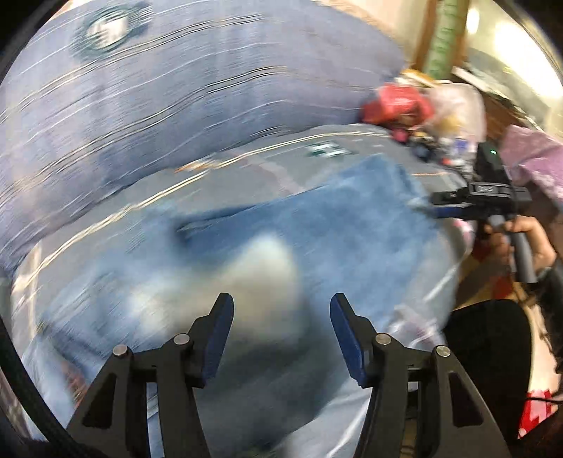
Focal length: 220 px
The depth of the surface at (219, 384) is 139 mm.
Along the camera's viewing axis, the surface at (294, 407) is 143 mm out.
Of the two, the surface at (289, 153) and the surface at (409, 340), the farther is the surface at (289, 153).
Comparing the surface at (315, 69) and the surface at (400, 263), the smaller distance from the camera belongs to the surface at (400, 263).
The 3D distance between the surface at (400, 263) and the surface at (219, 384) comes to 245 mm.
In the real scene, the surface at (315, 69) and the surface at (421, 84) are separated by 542 mm, point to point.
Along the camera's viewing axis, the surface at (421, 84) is 578 mm out.
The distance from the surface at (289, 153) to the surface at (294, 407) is 401 mm.
